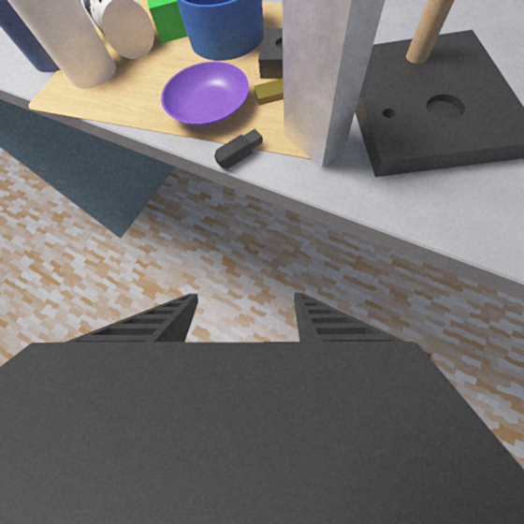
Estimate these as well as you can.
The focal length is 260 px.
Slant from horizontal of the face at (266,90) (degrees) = 0°
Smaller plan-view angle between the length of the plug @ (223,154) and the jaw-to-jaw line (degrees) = 36°
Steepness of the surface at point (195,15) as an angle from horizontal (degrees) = 89°
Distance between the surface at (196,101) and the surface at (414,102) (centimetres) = 25 cm
